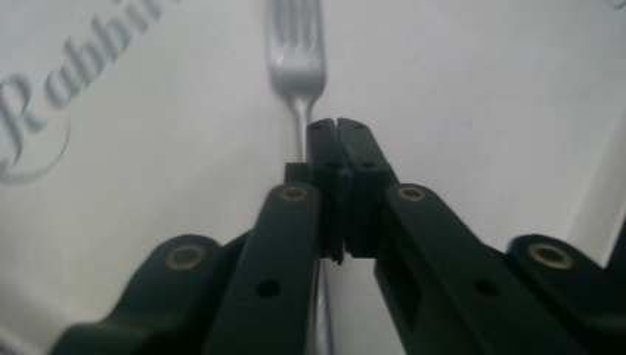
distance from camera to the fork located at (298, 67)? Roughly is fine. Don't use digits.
Thirteen centimetres.
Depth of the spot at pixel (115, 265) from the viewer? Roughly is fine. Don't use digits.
Eleven centimetres.
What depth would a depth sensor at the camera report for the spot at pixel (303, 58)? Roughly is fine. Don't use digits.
Fourteen centimetres.
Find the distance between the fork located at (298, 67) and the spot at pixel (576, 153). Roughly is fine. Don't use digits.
Fourteen centimetres.
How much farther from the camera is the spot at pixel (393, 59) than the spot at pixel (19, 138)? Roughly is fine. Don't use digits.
Three centimetres.
